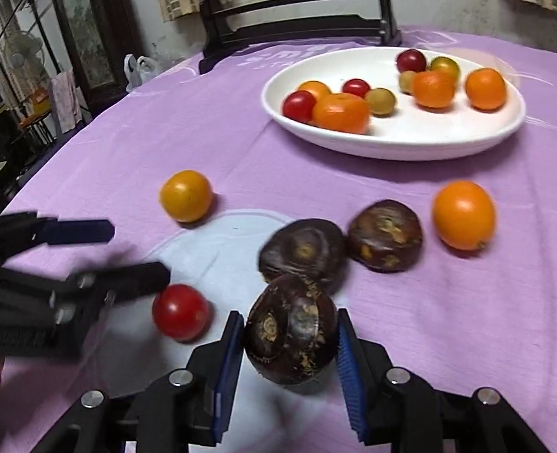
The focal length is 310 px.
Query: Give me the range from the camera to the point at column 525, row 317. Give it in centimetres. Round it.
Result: The depth is 11 cm.
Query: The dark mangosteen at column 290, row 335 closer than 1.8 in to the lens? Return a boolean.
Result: False
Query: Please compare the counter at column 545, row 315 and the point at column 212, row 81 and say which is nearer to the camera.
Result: I'd say the counter at column 545, row 315.
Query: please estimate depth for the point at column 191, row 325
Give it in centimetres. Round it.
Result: 15 cm, roughly.
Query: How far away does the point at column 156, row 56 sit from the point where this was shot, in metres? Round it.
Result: Its depth is about 1.44 m.
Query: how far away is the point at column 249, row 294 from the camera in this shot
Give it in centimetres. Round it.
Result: 17 cm.
